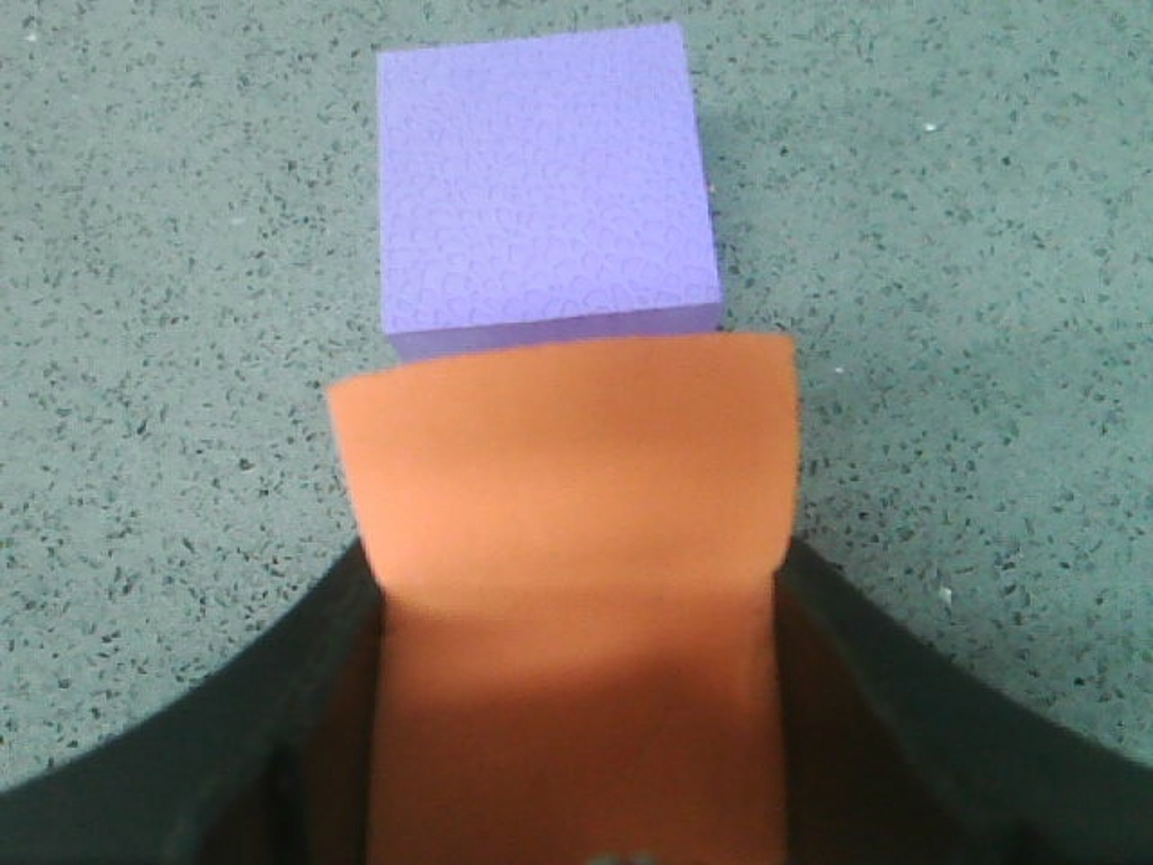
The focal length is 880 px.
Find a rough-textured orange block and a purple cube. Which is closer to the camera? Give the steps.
Rough-textured orange block: at (573, 509), depth ≈ 10.2 cm
Purple cube: at (546, 197), depth ≈ 16.2 cm
Comparison: 10.2 < 16.2
Closer: rough-textured orange block
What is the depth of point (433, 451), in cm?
10.2
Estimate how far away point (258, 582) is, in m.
0.201
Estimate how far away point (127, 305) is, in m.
0.227
